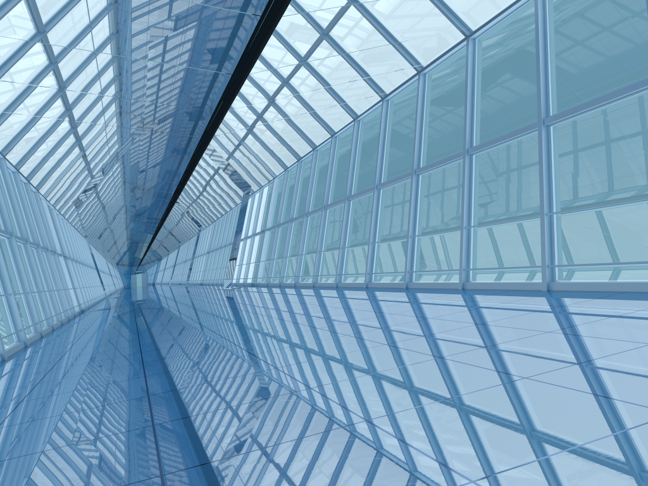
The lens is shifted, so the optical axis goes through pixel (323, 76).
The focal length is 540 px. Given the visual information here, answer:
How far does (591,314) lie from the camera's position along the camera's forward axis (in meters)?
4.79

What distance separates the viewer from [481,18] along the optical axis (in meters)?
9.50

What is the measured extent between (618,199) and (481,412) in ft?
173

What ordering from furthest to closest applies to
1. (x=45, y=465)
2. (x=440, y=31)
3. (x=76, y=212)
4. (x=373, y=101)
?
(x=76, y=212)
(x=373, y=101)
(x=440, y=31)
(x=45, y=465)

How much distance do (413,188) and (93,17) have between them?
734cm

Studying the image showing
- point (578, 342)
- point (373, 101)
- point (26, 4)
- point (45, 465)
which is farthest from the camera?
point (373, 101)

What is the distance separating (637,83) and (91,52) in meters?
7.11

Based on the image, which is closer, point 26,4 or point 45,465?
point 45,465

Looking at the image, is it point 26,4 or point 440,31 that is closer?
point 26,4

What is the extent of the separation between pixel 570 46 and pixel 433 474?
5601 centimetres

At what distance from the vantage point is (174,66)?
7.82m

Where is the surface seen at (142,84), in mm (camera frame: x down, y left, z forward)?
(136, 2924, 8610)

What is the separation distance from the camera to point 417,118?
11841mm

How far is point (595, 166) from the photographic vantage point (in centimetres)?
4831

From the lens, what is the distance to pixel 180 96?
907cm

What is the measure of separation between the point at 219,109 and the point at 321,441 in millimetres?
7896

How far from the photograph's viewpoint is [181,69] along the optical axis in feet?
26.1

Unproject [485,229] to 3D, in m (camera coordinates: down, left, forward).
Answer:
(11.49, -12.11, 40.14)

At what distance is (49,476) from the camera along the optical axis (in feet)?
8.55

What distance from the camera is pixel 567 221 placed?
45.0 m

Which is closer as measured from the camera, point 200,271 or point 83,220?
point 83,220

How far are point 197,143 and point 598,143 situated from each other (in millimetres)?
46979

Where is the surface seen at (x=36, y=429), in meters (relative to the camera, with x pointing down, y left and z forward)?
(2.35, 1.91, 3.57)
